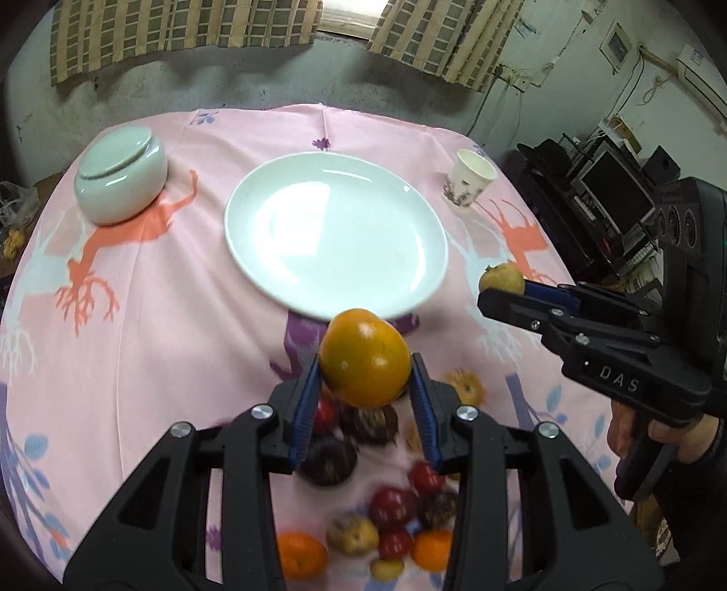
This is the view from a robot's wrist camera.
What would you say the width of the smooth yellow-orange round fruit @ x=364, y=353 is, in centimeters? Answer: 3.8cm.
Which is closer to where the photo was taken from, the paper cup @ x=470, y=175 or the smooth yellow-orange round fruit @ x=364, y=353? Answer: The smooth yellow-orange round fruit.
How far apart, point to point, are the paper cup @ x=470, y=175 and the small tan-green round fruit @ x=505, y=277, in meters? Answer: 0.278m.
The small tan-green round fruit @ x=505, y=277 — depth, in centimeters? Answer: 14.9cm.
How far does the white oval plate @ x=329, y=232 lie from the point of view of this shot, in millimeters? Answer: 318mm.
